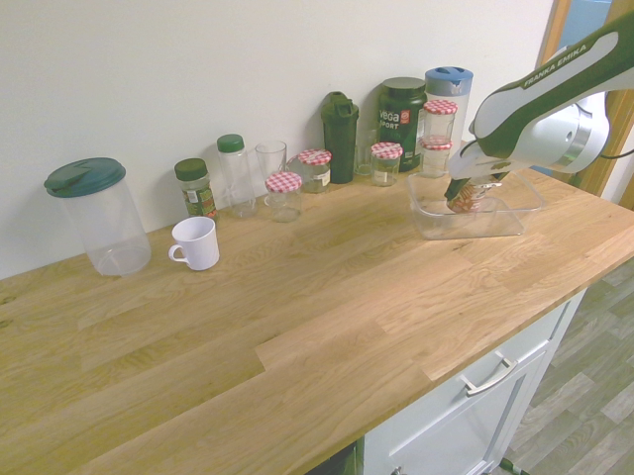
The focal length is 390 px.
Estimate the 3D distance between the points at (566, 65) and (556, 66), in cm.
1.3
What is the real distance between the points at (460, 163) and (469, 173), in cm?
3.7
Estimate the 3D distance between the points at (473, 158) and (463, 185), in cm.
10.3
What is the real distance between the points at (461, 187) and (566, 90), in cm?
34.9
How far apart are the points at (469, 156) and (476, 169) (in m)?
0.05
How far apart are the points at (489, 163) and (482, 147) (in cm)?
16.9
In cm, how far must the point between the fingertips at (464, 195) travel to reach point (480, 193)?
3.8
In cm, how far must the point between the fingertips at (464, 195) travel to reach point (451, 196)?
4.7
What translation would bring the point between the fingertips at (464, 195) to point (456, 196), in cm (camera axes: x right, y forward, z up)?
-3.0, -3.6, -0.6
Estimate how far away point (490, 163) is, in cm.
71.2
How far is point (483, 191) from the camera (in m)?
0.84
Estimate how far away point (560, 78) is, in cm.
44.2
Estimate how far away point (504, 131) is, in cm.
51.9
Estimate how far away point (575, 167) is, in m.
0.56
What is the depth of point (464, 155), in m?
0.69
